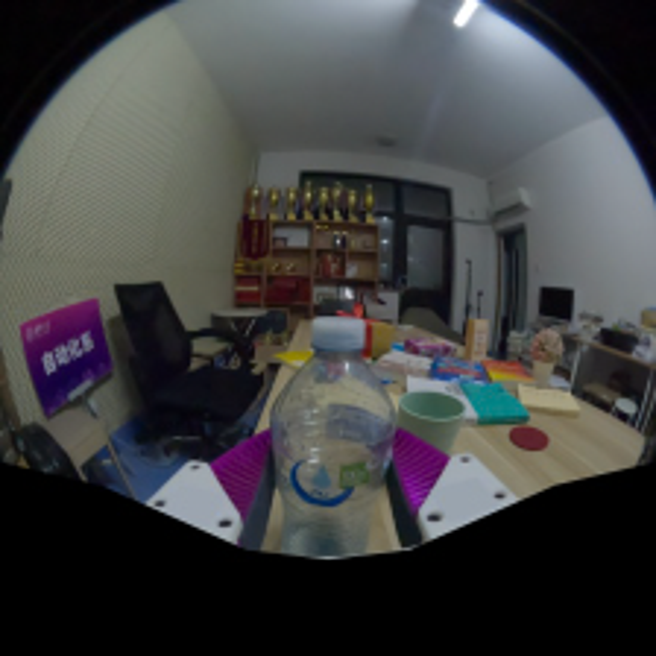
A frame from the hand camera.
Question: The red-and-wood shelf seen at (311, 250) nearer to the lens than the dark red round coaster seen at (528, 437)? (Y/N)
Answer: N.

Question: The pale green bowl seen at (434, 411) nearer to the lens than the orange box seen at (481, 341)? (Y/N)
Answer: Y.

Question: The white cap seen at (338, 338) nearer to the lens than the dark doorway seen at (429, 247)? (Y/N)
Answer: Y.

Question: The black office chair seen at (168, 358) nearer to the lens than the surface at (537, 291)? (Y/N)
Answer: Y.

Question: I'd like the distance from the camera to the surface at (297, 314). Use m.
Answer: 3.406 metres.

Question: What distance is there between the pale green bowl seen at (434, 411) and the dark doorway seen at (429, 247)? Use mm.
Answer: 3738 millimetres.

